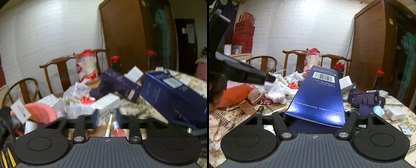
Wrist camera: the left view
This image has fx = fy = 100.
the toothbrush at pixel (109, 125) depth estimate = 0.278 m
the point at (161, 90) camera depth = 0.152 m
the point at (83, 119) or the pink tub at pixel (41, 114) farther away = The pink tub at pixel (41, 114)
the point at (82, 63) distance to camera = 0.530 m
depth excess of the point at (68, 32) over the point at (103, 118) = 0.800 m
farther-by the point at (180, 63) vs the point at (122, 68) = 0.935 m
